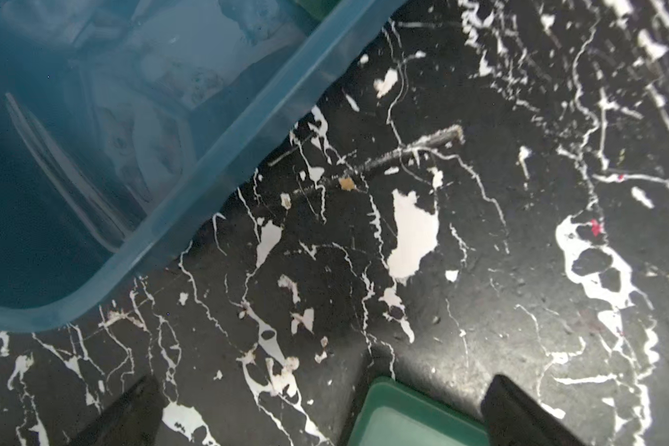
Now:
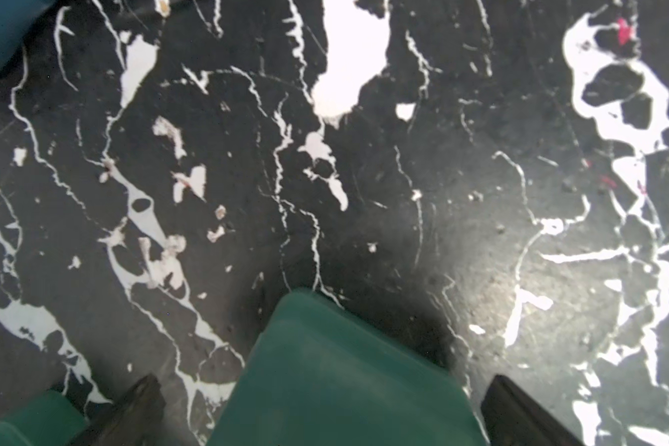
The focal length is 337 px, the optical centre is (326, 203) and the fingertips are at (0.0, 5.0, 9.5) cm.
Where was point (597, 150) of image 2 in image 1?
[586, 305]
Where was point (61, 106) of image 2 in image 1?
[214, 265]
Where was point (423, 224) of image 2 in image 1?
[468, 354]
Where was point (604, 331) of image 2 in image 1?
[605, 436]
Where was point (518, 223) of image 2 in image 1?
[536, 355]
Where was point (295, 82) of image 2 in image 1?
[375, 254]
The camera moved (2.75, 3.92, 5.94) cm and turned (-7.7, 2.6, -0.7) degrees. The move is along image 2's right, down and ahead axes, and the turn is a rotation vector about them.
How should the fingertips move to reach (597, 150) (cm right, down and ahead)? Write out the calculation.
Match in image 1: (586, 305)
Lens distortion: small, but non-square pixels can throw off triangulation
Estimated depth ≈ 10.4 cm
Right of the camera = (x − centre x) × depth ÷ focal length = (597 − 326) × 10.4 ÷ 337 = 8.4 cm
Down from the camera = (y − centre y) × depth ÷ focal length = (150 − 203) × 10.4 ÷ 337 = -1.6 cm
From the fingertips = (right, down, depth) − fingertips = (8.4, -1.6, 10.4) − (0.0, 5.0, 9.5) = (8.4, -6.6, 0.9) cm
Is that point where the fingertips would close? no
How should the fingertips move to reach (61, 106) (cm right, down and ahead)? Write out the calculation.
Match in image 1: (214, 265)
Lens distortion: small
Corrected for the turn = (214, 265) rotated by (7.7, -2.6, 0.7) degrees = (198, 218)
Disparity in x = 198 − 61 = 137 px
Pixels from centre = 198 − 326 = -128 px
Depth = (focal length × move right − pixels from centre × move ahead) ÷ disparity = (337 × 2.75 − (-128) × 5.94) ÷ 137 = (926.75 − (-760.32)) ÷ 137 = 1687.07 ÷ 137 = 12.3 cm
Right of the camera ≈ -9.7 cm
Down from the camera ≈ -3.3 cm
From the fingertips = (right, down, depth) − fingertips = (-9.7, -3.3, 12.3) − (0.0, 5.0, 9.5) = (-9.7, -8.3, 2.8) cm
Is that point where the fingertips would close? no
